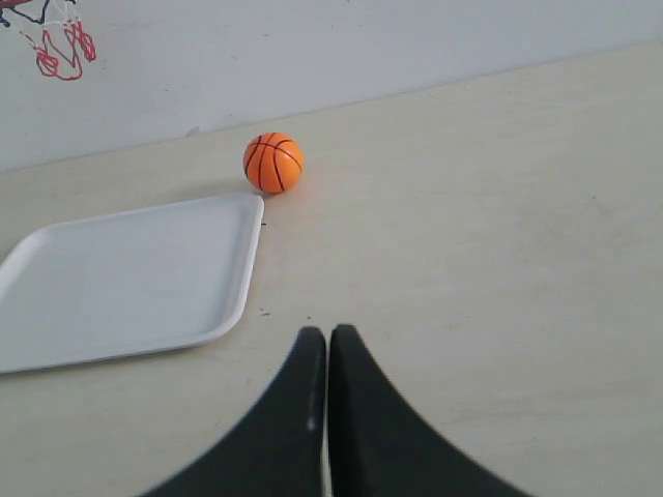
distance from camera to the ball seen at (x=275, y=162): 49.9 centimeters
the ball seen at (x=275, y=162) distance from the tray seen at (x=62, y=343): 23.9 centimeters
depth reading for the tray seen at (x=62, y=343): 40.6 centimeters
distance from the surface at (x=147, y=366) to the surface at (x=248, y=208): 19.1 centimeters
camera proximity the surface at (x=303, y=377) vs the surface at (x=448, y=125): the surface at (x=303, y=377)
